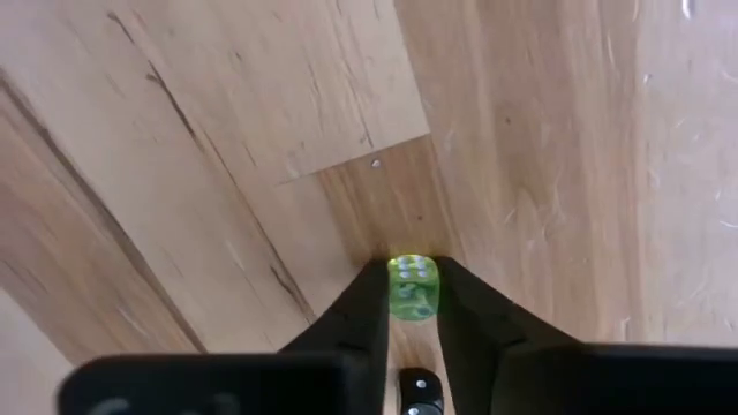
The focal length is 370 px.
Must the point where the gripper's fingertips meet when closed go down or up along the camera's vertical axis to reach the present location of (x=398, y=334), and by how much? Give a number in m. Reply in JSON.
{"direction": "down", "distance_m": 0.022}

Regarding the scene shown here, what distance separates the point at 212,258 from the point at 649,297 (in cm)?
13.4

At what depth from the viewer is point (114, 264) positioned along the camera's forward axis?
0.107m

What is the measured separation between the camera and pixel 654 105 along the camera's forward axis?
9.3cm

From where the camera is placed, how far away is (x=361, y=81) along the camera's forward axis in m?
0.089

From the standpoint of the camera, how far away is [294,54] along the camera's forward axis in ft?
0.283

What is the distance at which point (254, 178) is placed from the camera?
98mm

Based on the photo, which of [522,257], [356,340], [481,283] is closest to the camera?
[356,340]

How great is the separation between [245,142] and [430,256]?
0.059m

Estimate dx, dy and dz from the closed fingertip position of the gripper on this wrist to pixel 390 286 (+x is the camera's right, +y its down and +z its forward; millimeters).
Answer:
(-7, 2, -11)

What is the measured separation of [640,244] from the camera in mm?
109

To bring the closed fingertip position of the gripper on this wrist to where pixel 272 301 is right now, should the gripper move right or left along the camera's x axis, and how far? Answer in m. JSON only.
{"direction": "left", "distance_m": 0.042}

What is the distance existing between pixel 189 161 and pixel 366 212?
0.048 meters

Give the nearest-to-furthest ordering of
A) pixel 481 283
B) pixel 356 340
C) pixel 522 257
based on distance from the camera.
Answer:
pixel 356 340, pixel 481 283, pixel 522 257

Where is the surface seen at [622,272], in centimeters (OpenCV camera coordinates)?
(7.4, 2.0, 11.2)

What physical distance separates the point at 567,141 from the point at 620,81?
18mm

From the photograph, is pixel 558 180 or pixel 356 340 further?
pixel 558 180

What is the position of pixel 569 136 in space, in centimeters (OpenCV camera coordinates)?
(4.9, -1.8, 9.6)

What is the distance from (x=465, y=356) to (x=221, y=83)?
8.1cm

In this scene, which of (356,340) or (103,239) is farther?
(103,239)

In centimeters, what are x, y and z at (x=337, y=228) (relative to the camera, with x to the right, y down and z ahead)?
(-1.1, 0.6, 10.4)

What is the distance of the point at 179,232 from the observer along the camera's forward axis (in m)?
0.103

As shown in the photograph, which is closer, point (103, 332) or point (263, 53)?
point (263, 53)

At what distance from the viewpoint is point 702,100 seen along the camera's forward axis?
93 millimetres

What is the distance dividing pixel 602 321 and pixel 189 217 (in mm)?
130

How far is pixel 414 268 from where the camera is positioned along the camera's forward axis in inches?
4.10

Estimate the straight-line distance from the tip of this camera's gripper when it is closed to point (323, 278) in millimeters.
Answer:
27
